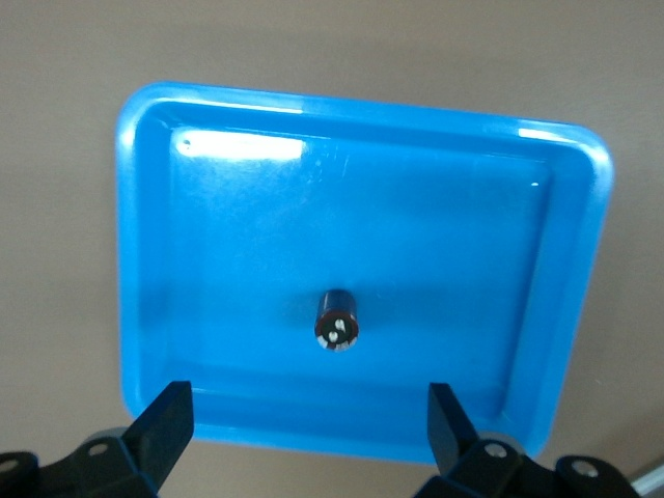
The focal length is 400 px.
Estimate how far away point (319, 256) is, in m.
0.310
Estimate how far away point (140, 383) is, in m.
0.308
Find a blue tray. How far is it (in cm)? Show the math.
Position in the image: (264, 201)
Edge pixels: (119, 252), (581, 302)
Size in the image = √((581 - 119)² + (302 - 252)²) = 465 px
Physical size ≈ 33.1 cm
Depth = focal length × physical size / size in the image = 400 × 33.1 / 465 = 28.5 cm
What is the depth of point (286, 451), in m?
0.351
